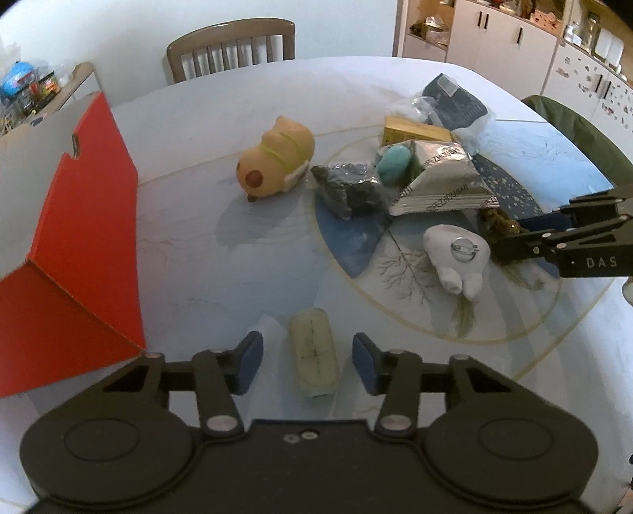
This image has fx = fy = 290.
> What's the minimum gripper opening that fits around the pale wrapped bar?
about 2.3 centimeters
